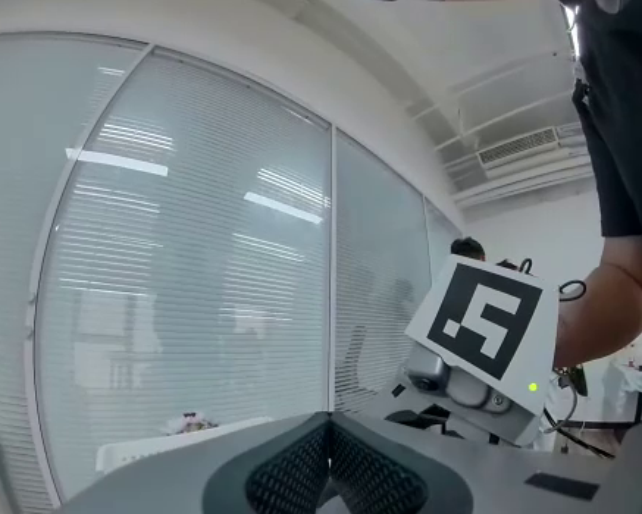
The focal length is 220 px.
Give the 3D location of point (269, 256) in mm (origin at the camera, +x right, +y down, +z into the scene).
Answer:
(-203, -6, 873)

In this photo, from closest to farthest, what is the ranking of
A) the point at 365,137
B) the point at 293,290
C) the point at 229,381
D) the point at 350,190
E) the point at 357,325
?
the point at 229,381
the point at 293,290
the point at 357,325
the point at 350,190
the point at 365,137

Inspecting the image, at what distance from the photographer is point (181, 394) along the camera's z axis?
55.0 centimetres

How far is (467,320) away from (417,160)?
236.1 centimetres

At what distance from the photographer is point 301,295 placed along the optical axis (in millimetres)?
912

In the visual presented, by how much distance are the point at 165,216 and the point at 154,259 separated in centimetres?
15.1

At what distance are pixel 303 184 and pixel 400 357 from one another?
1.112 m

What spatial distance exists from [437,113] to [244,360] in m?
2.988

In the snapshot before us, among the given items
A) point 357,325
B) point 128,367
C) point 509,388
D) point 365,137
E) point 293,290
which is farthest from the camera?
point 365,137

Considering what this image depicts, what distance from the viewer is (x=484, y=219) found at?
2.436 m

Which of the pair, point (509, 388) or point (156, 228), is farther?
point (156, 228)

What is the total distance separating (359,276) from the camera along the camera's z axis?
1133mm

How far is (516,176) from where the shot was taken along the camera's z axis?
1926 millimetres

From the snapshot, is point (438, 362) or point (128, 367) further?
point (128, 367)

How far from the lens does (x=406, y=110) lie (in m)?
2.276

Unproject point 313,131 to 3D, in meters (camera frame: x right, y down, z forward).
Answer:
(-0.044, -0.717, 1.227)

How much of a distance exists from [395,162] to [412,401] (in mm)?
1912

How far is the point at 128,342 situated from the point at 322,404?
2.572 feet

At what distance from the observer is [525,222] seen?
206.8 cm

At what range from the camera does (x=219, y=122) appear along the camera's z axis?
0.894m

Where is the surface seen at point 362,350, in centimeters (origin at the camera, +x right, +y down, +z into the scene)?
(20.6, 46.1, 102.2)

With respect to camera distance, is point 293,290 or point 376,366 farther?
point 376,366

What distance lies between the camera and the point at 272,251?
0.888 metres
